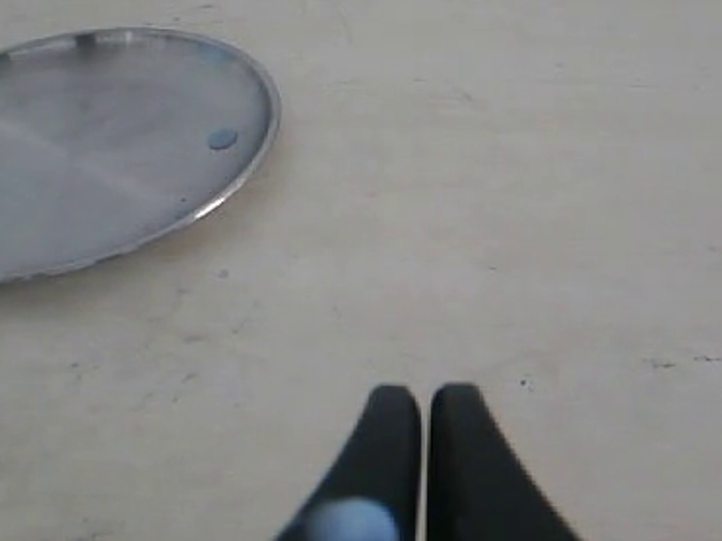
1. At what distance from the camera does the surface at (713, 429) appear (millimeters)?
approx. 313 mm
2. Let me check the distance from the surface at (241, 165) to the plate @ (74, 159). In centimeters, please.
approx. 8.5 cm
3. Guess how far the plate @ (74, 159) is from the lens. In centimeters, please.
approx. 46.6 cm
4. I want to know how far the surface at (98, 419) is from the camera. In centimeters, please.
approx. 34.7 cm
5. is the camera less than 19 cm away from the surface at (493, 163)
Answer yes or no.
no
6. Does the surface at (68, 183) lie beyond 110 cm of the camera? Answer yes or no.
no
